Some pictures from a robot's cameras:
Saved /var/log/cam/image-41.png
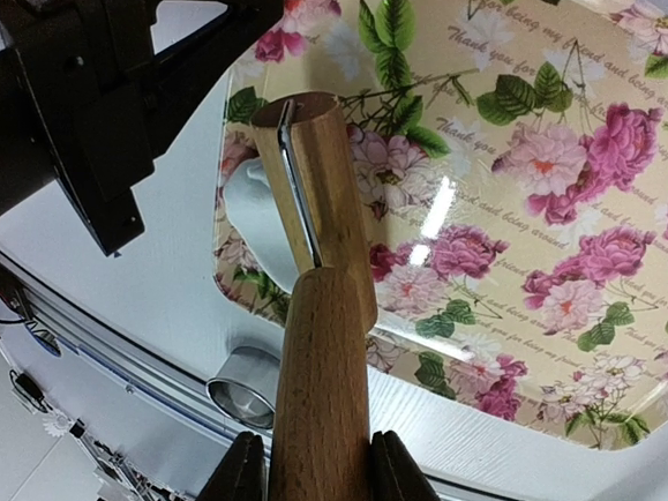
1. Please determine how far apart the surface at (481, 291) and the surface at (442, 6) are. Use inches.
Approximately 5.2 inches
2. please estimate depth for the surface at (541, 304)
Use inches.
Approximately 7.1 inches
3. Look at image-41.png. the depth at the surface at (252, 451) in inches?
Approximately 3.0 inches
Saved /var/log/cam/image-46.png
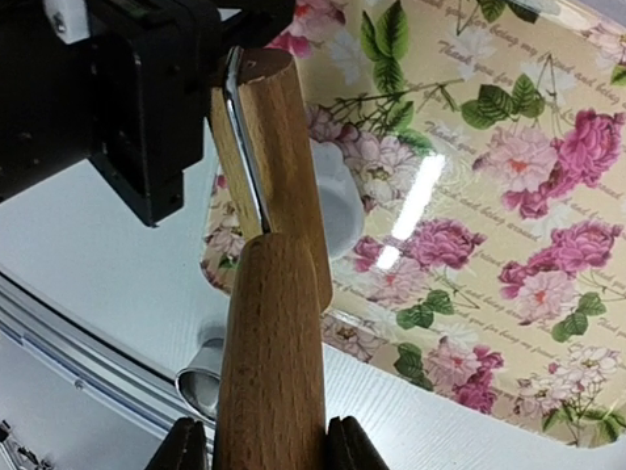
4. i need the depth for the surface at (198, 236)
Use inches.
Approximately 10.8 inches
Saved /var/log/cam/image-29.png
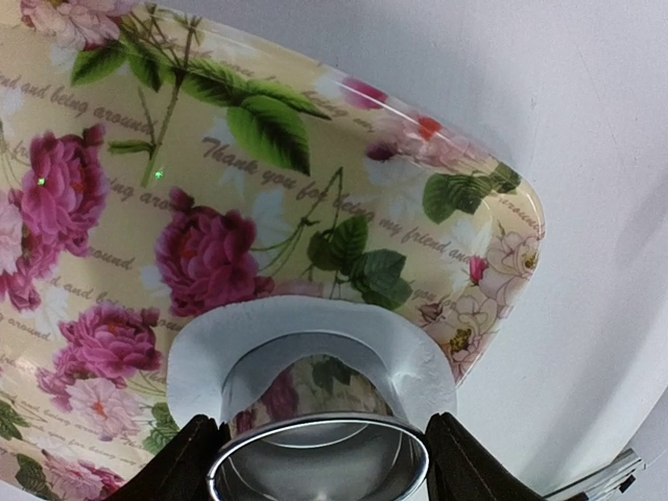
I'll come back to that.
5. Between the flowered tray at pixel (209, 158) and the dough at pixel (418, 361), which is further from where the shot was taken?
The dough
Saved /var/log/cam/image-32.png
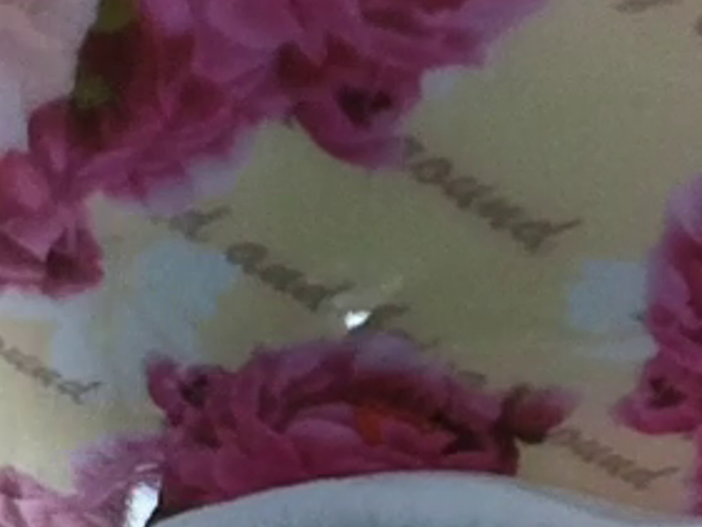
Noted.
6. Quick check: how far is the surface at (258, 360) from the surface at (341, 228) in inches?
Approximately 0.6 inches
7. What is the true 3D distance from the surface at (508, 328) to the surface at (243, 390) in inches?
Approximately 0.9 inches
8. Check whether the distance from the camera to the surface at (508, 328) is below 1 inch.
No
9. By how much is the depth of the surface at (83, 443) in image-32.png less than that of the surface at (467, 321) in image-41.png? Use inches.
4.9 inches
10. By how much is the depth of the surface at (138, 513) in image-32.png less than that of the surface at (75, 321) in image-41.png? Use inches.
11.2 inches
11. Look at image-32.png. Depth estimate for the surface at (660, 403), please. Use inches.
Approximately 2.6 inches
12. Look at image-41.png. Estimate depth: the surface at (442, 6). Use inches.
Approximately 4.9 inches
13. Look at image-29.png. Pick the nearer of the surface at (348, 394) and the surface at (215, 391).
The surface at (348, 394)
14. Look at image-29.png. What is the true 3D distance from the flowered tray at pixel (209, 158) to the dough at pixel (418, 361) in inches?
Approximately 3.5 inches
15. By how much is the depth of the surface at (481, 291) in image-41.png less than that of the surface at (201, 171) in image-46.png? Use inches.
2.4 inches
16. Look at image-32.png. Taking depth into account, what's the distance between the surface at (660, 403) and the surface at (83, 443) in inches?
Approximately 2.0 inches
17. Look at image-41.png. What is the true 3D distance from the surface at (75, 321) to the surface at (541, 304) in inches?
Approximately 16.9 inches
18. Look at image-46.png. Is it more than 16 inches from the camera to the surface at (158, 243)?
No
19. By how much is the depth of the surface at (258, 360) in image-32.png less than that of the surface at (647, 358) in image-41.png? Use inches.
4.1 inches
